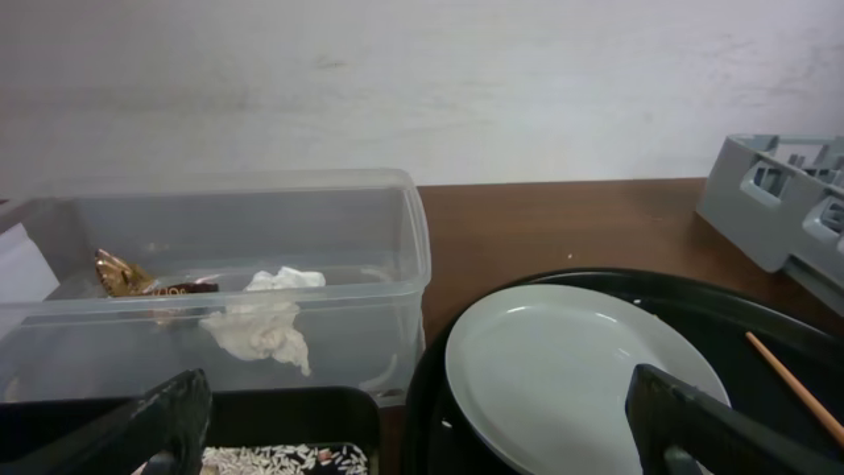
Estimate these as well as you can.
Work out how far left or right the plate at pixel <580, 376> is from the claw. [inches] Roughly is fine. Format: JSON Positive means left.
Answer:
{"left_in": -5}
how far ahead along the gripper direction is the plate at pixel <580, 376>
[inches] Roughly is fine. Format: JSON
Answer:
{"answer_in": 7}
